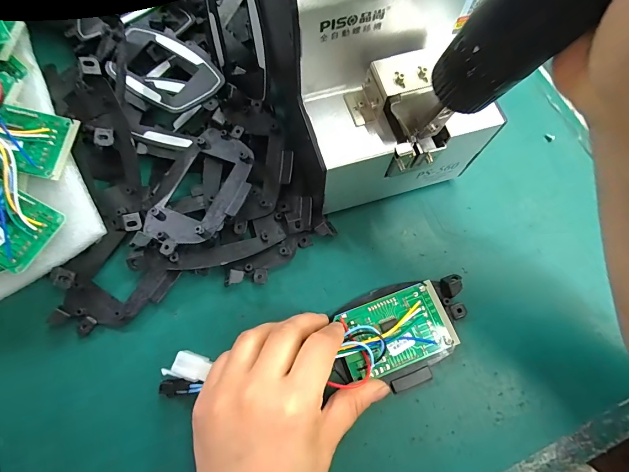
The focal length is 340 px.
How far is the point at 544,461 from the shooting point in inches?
9.06

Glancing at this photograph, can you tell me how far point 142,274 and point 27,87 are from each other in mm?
188

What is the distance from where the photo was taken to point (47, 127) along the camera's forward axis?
25.9 cm

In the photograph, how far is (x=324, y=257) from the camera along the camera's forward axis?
0.27 m

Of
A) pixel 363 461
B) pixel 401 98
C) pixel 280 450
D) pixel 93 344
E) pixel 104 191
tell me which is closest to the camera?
pixel 280 450

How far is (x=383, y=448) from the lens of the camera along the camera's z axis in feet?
0.75

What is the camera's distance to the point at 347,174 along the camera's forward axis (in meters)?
0.28

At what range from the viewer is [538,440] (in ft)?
0.77

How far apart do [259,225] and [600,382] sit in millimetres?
275

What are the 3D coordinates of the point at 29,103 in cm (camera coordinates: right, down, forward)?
(-23.0, -10.7, 27.7)

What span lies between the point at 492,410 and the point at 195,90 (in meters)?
0.34

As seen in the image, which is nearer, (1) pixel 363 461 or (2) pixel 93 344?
(1) pixel 363 461

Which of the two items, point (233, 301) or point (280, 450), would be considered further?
point (233, 301)

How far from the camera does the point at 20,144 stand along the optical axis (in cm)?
25.3

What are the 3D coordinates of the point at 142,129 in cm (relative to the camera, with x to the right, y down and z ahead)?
(-14.3, -8.9, 28.4)

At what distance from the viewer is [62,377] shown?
0.24 m

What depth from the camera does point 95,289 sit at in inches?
10.20

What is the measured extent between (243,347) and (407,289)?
0.13 meters

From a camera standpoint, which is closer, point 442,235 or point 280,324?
point 280,324

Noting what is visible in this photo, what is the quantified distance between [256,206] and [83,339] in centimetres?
15.8

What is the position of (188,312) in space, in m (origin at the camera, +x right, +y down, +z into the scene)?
(-0.095, 0.057, 0.258)

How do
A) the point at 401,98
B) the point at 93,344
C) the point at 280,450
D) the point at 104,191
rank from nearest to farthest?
the point at 280,450, the point at 401,98, the point at 93,344, the point at 104,191

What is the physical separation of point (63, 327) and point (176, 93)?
0.20 metres
